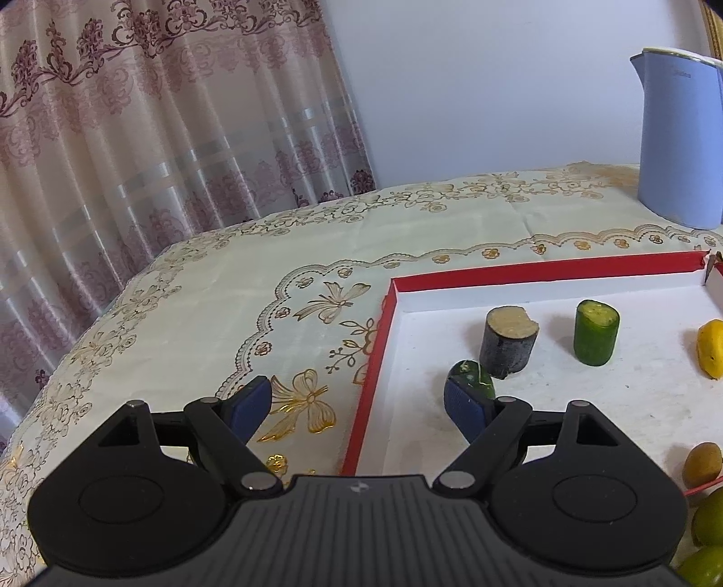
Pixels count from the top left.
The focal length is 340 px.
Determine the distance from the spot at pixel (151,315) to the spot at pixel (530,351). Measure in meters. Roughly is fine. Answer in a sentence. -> The spot at pixel (151,315) and the spot at pixel (530,351) are 0.47 meters apart.
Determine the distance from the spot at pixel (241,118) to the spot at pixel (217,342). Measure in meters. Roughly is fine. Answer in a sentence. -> The spot at pixel (241,118) and the spot at pixel (217,342) are 0.78 meters apart.
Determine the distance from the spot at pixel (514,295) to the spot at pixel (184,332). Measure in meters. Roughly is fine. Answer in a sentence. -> The spot at pixel (514,295) and the spot at pixel (184,332) are 0.35 meters apart.
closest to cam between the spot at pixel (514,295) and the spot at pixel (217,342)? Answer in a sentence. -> Looking at the spot at pixel (514,295) and the spot at pixel (217,342), what sits nearer the lens is the spot at pixel (514,295).
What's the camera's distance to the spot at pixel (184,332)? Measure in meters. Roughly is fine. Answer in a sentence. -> Relative to the camera, the spot at pixel (184,332) sits at a depth of 0.36 meters.
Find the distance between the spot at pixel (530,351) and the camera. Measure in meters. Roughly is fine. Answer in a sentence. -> The distance from the camera to the spot at pixel (530,351) comes out to 0.20 meters.
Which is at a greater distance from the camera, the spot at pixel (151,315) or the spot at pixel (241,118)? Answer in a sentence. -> Comparing how far the spot at pixel (151,315) and the spot at pixel (241,118) are from the camera, the farther is the spot at pixel (241,118).
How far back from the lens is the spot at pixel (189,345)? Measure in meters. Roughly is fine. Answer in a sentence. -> The distance from the camera to the spot at pixel (189,345) comes out to 0.34 meters.
